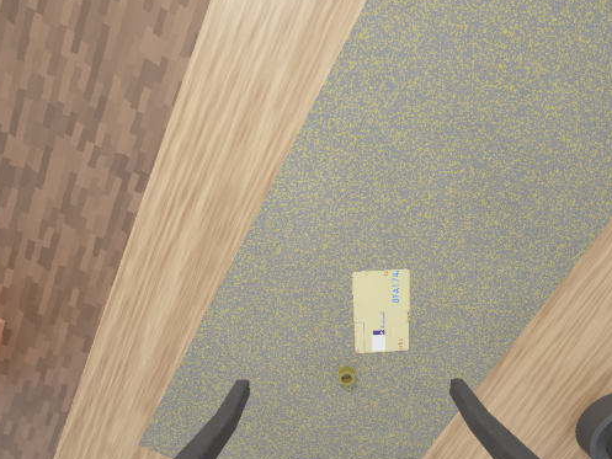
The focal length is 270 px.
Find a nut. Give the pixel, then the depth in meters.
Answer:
(347, 379), 0.264 meters

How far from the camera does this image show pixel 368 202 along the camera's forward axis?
0.783 ft

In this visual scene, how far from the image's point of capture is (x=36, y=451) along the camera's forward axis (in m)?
1.29

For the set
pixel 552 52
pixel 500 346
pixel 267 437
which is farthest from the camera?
pixel 267 437

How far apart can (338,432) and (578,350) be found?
26.7cm

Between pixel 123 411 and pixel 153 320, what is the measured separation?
0.11 metres

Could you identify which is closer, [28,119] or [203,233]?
[203,233]

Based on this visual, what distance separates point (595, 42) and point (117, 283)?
457 millimetres

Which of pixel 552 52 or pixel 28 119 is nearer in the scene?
pixel 552 52

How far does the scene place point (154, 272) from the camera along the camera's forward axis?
26.9cm

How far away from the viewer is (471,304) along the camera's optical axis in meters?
0.24

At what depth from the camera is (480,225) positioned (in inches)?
9.11

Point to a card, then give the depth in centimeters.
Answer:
(381, 310), 25.2 centimeters

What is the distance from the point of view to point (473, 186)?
22.7 centimetres

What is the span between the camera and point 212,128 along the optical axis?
0.799 ft

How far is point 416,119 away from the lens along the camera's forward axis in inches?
8.84

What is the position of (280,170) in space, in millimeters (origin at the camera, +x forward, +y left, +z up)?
(243, 19, 49)

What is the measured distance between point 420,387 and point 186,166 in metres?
0.31

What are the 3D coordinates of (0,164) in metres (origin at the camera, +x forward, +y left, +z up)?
(1.092, 1.025, 0.211)
